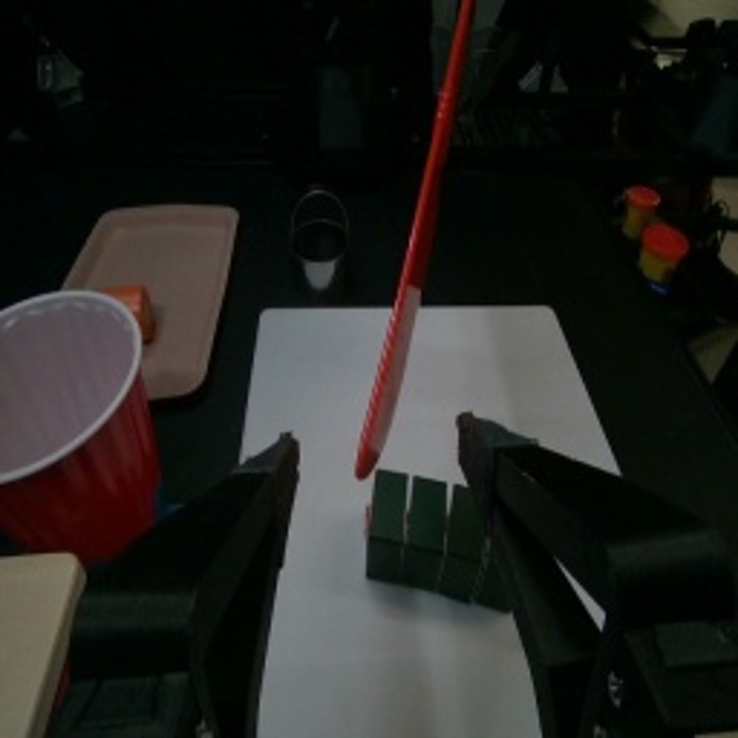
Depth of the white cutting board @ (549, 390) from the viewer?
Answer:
14.0 inches.
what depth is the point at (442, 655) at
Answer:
9.8 inches.
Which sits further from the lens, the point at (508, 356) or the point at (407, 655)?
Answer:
The point at (508, 356).
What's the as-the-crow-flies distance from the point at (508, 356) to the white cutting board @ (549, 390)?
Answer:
1.5 inches.
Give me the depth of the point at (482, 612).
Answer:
10.3 inches.
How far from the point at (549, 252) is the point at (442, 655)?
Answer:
12.8 inches.
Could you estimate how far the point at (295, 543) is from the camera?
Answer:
11.0 inches.
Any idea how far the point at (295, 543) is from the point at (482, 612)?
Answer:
4.6 inches.
